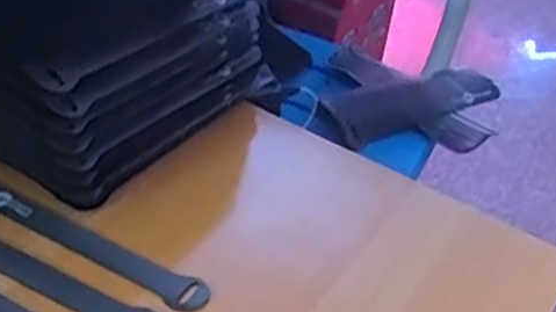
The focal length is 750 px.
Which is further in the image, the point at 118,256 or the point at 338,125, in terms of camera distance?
the point at 338,125

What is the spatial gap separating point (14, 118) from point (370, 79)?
48.7 centimetres

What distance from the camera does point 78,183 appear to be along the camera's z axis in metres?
0.509

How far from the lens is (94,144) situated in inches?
20.03

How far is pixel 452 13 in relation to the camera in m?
0.955

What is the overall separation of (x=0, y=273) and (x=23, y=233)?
0.116ft

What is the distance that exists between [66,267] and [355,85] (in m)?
0.497

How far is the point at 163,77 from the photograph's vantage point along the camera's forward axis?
0.566m

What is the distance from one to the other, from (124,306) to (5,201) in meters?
0.131

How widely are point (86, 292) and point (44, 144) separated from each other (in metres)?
0.099

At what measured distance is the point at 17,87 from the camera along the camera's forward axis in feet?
1.559

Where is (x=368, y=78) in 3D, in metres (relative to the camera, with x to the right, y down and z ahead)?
(0.108, -0.092, 0.896)

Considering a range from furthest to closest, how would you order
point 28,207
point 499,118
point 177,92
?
point 499,118, point 177,92, point 28,207

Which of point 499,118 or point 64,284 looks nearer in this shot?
point 64,284

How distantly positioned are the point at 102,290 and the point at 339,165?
0.683 ft

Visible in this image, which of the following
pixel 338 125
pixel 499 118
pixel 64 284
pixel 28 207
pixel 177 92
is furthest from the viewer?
pixel 499 118

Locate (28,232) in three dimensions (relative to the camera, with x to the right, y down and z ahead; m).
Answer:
(-0.164, 0.051, 0.504)

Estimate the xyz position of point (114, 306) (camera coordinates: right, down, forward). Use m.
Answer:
(-0.100, 0.092, 0.460)

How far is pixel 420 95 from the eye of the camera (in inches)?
34.41

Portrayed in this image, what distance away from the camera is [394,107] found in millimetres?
867

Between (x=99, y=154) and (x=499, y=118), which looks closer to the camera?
(x=99, y=154)

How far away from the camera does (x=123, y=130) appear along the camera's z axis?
21.19 inches

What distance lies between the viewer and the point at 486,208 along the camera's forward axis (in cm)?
152.1
